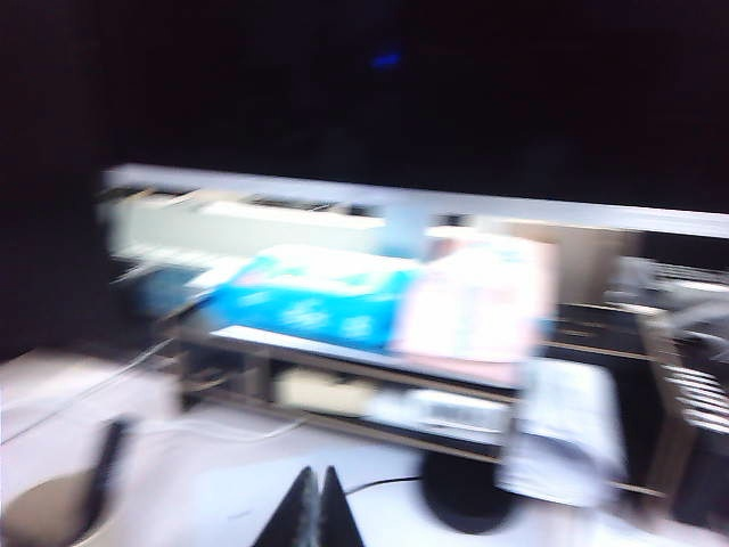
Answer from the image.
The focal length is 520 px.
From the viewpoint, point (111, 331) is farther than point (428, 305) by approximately 19.2 centimetres.
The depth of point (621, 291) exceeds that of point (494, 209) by 11.7 centimetres.
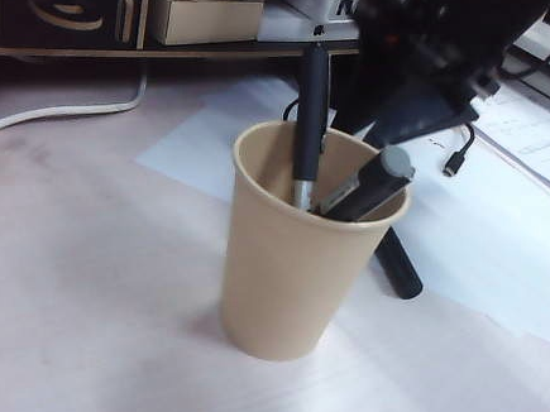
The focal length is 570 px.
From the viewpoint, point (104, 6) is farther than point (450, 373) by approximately 7.9 centimetres.
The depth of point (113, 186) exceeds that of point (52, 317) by 8.6 centimetres.
